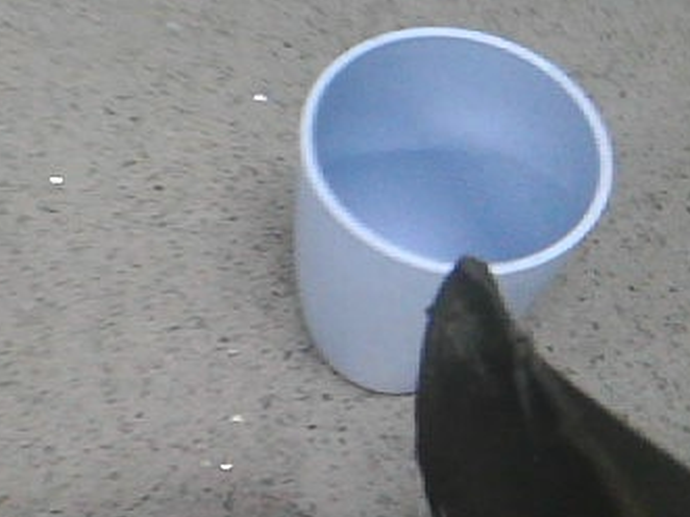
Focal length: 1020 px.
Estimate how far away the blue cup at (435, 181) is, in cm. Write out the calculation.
Physical span ≈ 9.2 cm
Edge pixels: (299, 278), (573, 84)
Span in the image = √((573 − 299)² + (278 − 84)²) = 336 px
Depth = focal length × physical span / span in the image = 1020 × 9.2 / 336 = 27.9 cm
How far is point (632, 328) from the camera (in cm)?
34.5
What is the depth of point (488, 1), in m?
0.43
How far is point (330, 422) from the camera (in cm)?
32.6
